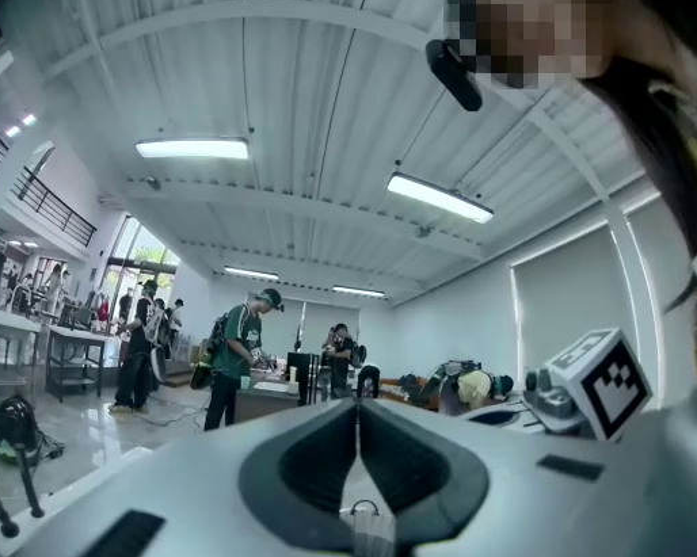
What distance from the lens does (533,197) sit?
1.790 meters

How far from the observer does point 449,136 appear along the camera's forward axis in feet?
4.808

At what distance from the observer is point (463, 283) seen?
3.559m

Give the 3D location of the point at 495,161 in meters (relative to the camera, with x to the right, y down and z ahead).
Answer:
(1.369, -1.142, 1.566)

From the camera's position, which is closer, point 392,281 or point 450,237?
point 450,237

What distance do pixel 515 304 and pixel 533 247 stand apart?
86.8 centimetres

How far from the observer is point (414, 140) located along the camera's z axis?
62.00 inches

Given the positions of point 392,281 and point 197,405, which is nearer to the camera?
point 197,405

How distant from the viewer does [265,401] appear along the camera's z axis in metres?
1.271

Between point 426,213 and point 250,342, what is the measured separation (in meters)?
2.454

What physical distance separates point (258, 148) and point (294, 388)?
86.54 inches

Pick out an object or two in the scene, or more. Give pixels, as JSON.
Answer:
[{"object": "basket", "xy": [370, 537]}]

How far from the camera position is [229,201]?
2.221 metres

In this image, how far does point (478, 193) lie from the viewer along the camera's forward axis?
77.94 inches

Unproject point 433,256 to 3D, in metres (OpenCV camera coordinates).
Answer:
(1.501, -0.405, 3.481)

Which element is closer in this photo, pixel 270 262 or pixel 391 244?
pixel 391 244

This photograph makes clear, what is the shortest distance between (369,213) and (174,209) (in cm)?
299.9

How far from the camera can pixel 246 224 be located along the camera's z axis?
3.047 m
